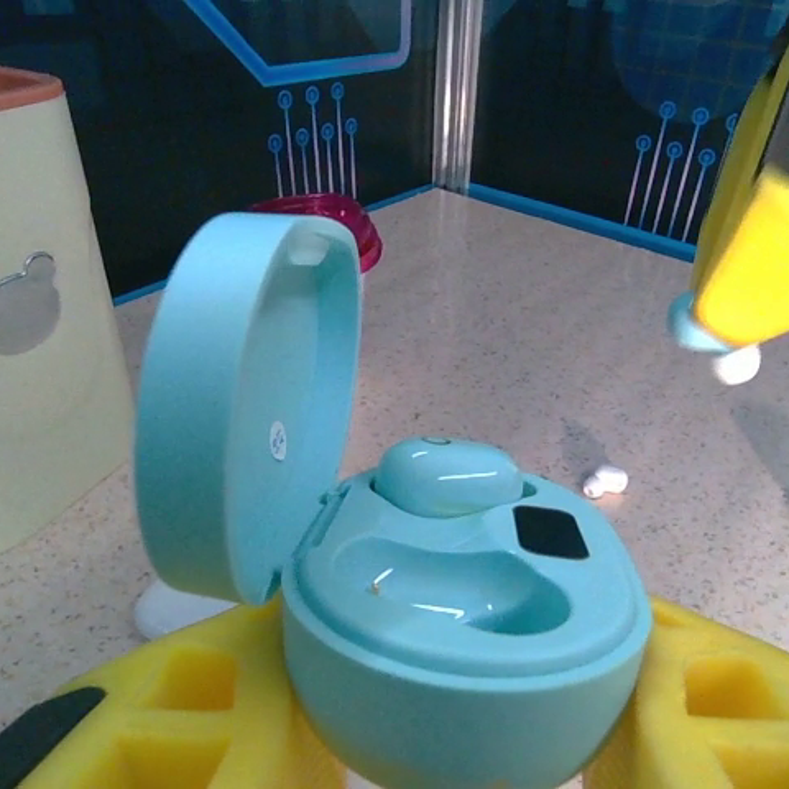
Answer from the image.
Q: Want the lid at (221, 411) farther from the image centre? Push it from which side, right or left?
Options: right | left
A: right
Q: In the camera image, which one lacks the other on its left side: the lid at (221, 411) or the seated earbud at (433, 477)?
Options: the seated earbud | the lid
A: the lid
